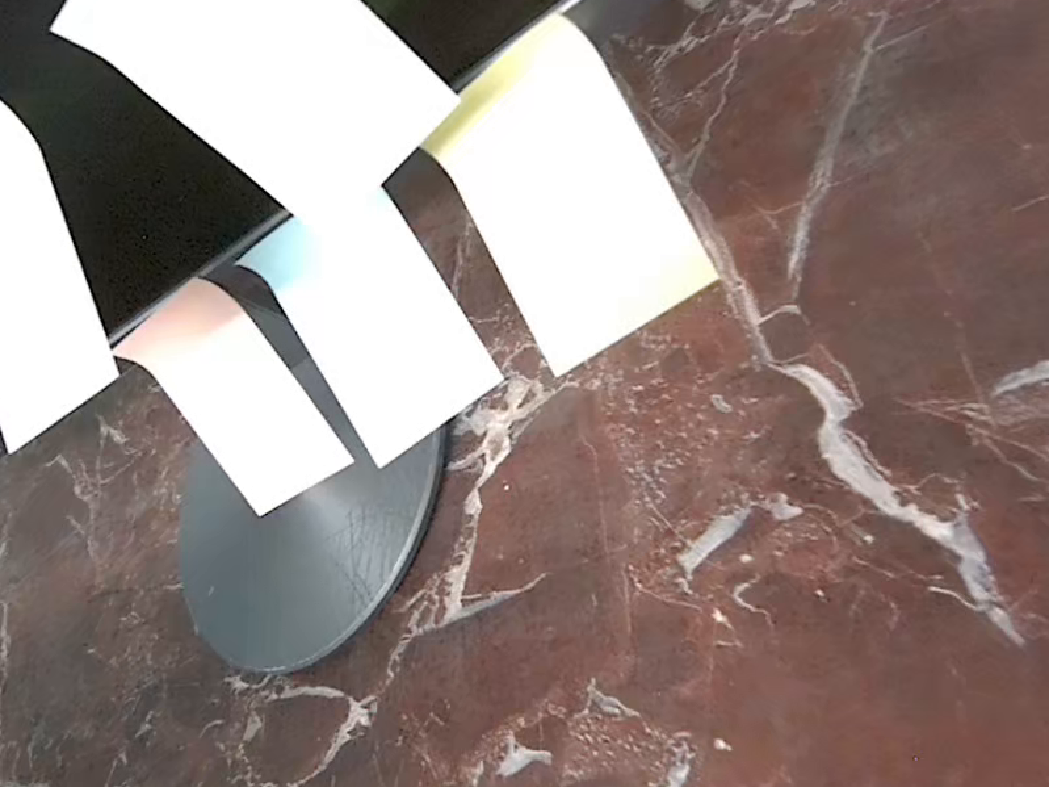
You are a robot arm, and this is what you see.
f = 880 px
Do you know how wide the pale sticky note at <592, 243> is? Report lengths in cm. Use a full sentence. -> The span of the pale sticky note at <592, 243> from edge to edge is 4.9 cm.
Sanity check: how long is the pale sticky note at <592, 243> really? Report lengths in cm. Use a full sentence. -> In real life, the pale sticky note at <592, 243> is about 7.3 cm long.
